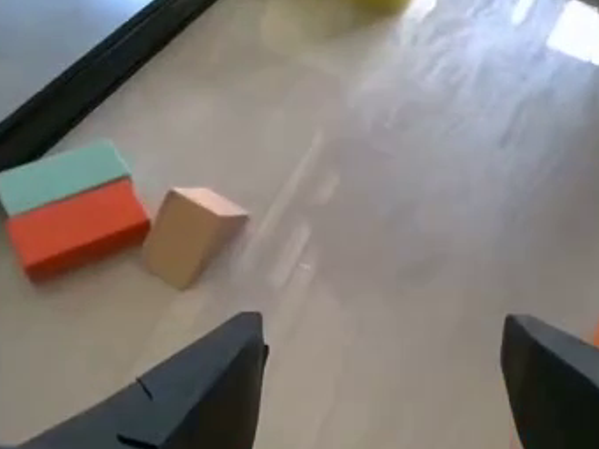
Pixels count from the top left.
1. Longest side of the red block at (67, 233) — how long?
6 centimeters.
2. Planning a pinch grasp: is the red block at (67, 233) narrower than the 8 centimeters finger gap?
Yep.
